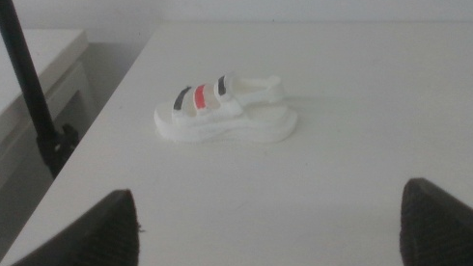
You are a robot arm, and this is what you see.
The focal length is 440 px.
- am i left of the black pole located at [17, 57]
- nope
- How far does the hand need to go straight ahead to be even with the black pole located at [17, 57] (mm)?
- Around 319 mm to go.
